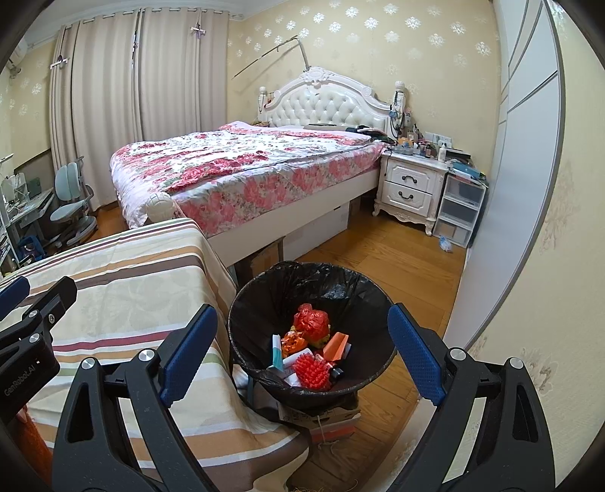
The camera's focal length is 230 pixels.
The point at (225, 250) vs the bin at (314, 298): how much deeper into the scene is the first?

about 0.465 m

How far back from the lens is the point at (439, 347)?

about 0.073 m

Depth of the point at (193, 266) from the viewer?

about 0.332 m

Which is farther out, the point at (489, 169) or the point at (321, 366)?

the point at (489, 169)

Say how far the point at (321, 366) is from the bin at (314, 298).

about 0.142 m

